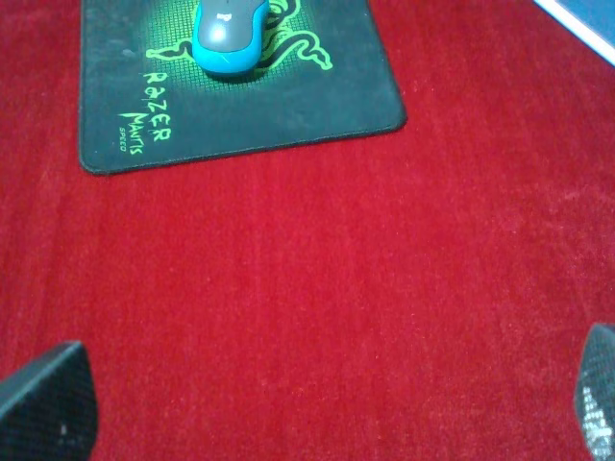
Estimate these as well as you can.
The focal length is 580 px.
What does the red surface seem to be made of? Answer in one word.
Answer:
Fabric
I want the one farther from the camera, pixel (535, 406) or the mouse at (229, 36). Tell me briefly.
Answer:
The mouse at (229, 36), by depth.
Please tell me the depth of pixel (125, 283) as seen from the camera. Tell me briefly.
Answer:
Estimated at 380 millimeters.
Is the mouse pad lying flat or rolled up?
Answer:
Lying flat
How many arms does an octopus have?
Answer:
Eight arms
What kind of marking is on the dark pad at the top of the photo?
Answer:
It has a bright green design with curving snake-like shapes and green lettering.
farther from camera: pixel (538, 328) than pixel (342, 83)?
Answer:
No
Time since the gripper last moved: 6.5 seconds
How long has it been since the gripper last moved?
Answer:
6.5 seconds
